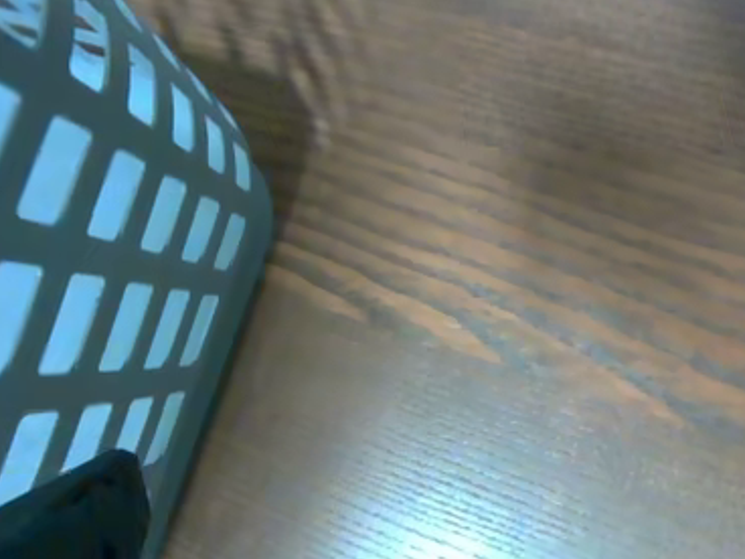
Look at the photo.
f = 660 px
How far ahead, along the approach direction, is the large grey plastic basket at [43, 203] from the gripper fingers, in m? 0.067 m
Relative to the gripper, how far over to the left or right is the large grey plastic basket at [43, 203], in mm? left 94 mm
